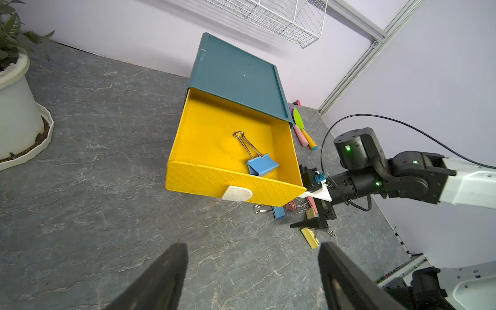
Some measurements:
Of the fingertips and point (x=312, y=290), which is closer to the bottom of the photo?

point (x=312, y=290)

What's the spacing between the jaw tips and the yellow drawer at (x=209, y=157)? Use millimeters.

about 187 mm

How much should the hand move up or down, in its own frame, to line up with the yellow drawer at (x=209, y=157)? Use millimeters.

down: 39 mm

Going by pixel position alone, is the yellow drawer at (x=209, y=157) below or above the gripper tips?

above

